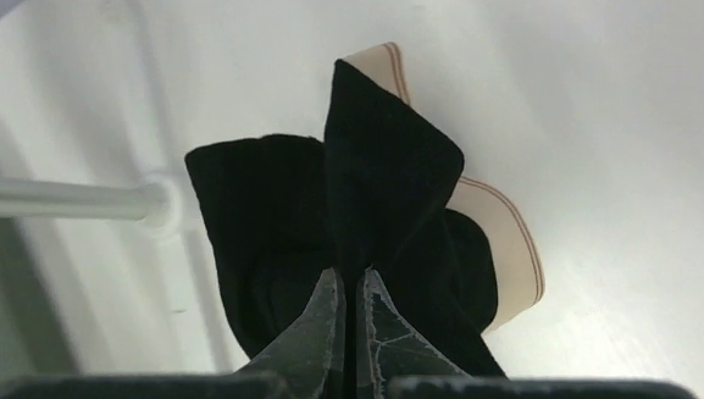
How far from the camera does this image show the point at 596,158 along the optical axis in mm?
364

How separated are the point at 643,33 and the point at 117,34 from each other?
1.381 feet

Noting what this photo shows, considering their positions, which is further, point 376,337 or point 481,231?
point 481,231

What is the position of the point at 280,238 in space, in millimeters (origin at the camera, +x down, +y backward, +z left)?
(16, -213, 29)

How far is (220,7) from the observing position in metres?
0.456

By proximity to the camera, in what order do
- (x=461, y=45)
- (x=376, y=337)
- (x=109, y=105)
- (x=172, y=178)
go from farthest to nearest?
(x=109, y=105), (x=172, y=178), (x=461, y=45), (x=376, y=337)

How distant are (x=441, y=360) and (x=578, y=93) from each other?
1.111ft

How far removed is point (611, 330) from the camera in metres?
0.354

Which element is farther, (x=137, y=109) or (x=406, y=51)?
(x=137, y=109)

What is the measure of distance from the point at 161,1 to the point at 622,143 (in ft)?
1.301

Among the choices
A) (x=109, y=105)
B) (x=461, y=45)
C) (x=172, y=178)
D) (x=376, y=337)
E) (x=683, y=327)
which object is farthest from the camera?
(x=109, y=105)

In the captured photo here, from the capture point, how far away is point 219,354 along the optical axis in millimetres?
426

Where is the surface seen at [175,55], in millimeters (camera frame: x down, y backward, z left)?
(-125, -467, 155)

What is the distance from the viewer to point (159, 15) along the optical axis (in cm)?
47.4

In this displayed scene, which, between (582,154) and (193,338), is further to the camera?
(193,338)

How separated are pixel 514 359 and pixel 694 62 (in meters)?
0.235

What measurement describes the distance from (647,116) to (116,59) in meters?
0.426

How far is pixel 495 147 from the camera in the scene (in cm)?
38.4

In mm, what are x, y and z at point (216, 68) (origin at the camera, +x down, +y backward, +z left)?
(-111, -454, 115)

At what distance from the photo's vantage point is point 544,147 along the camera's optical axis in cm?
37.4

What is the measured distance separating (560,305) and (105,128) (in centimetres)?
41.4

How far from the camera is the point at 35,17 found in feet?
1.691

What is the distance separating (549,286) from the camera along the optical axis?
36.7 centimetres
